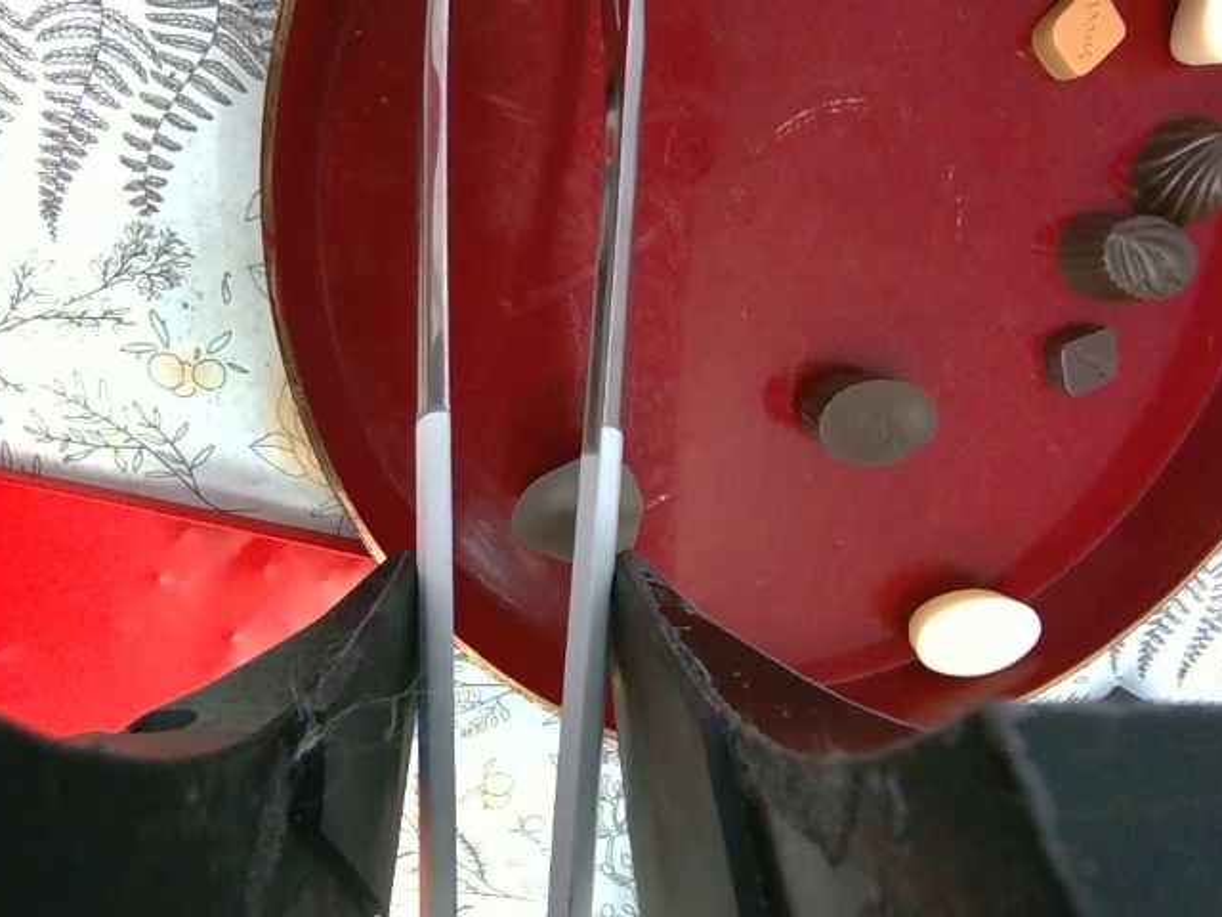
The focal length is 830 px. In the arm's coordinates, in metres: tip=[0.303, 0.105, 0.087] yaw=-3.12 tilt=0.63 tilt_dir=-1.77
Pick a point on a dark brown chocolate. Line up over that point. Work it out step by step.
Dark brown chocolate: pixel (1194, 170)
Where the gripper would land: (472, 460)
Gap right in the picture ≈ 0.198 m
Gap up in the picture ≈ 0.075 m
Picture right, in the arm's axes = (cos(yaw), sin(yaw)) = (cos(-3.12), sin(-3.12)) = (-1.000, -0.022)
Picture up, in the arm's axes = (-sin(yaw), cos(yaw)) = (0.022, -1.000)
Move = gap right × picture right + gap up × picture up = 0.198 × (-1.000, -0.022) + 0.075 × (0.022, -1.000) = (-0.196, -0.079) m
Goal = tip + move = (0.303, 0.105) + (-0.196, -0.079) = (0.107, 0.026) m
Distance to move = √((-0.196)² + (-0.079)²) = 0.211 m
Lined up before the move (within 0.02 m)? 0.211 ≥ 0.02, so no
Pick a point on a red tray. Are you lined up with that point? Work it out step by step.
Red tray: pixel (873, 157)
Where the gripper would land: (472, 460)
Gap right in the picture ≈ 0.111 m
Gap up in the picture ≈ 0.079 m
Picture right, in the arm's axes = (cos(yaw), sin(yaw)) = (cos(-3.12), sin(-3.12)) = (-1.000, -0.022)
Picture up, in the arm's axes = (-sin(yaw), cos(yaw)) = (0.022, -1.000)
Move = gap right × picture right + gap up × picture up = 0.111 × (-1.000, -0.022) + 0.079 × (0.022, -1.000) = (-0.109, -0.081) m
Goal = tip + move = (0.303, 0.105) + (-0.109, -0.081) = (0.194, 0.024) m
Distance to move = √((-0.109)² + (-0.081)²) = 0.136 m
Lined up (within 0.02 m)? 0.136 ≥ 0.02, so no
